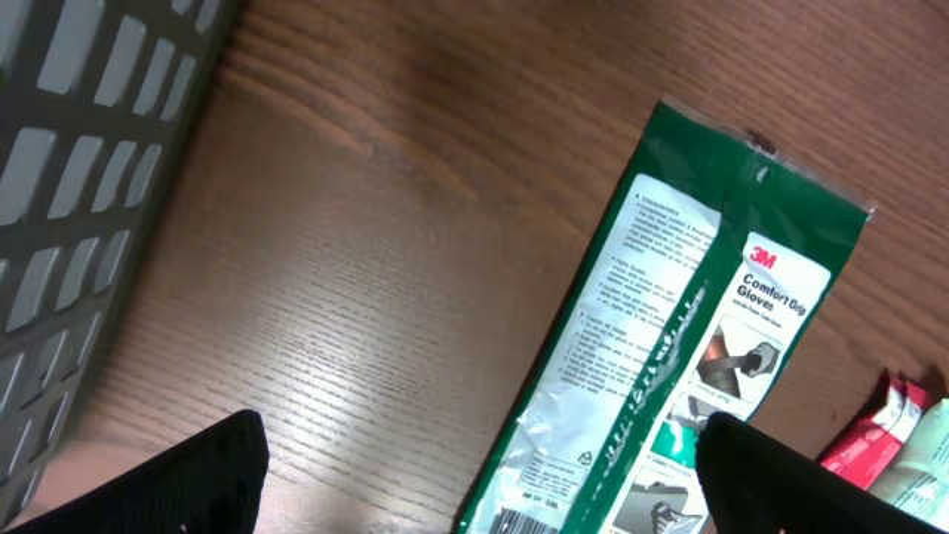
- In order to align with the glove pack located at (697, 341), should the arm translate left or right?
- right
- How far does the TCP still need to travel forward to reach the level of the glove pack?
- 14.3 centimeters
